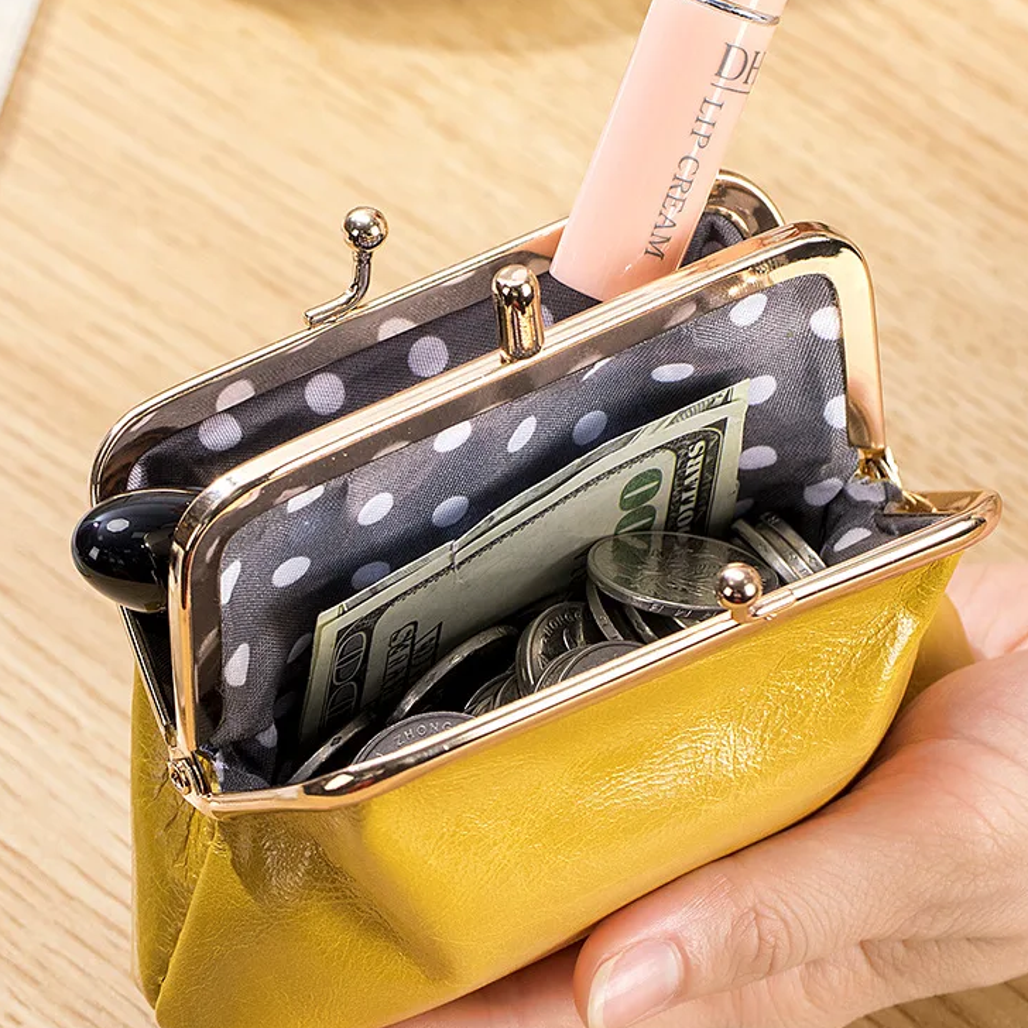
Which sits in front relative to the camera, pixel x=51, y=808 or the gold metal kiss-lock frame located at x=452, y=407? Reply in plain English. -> Comparing how far pixel x=51, y=808 and the gold metal kiss-lock frame located at x=452, y=407 are from the camera, the nearer is the gold metal kiss-lock frame located at x=452, y=407.
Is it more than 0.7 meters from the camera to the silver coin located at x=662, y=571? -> No
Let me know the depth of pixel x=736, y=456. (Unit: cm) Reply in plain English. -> The estimated depth of pixel x=736, y=456 from the camera is 33.0 centimeters.
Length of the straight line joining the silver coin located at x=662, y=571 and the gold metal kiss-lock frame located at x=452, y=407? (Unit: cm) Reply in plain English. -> The direct distance between the silver coin located at x=662, y=571 and the gold metal kiss-lock frame located at x=452, y=407 works out to 3.9 centimeters.
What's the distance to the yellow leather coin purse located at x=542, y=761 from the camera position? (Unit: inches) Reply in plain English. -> Looking through the camera, the yellow leather coin purse located at x=542, y=761 is about 12.2 inches away.
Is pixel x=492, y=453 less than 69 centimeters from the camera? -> Yes
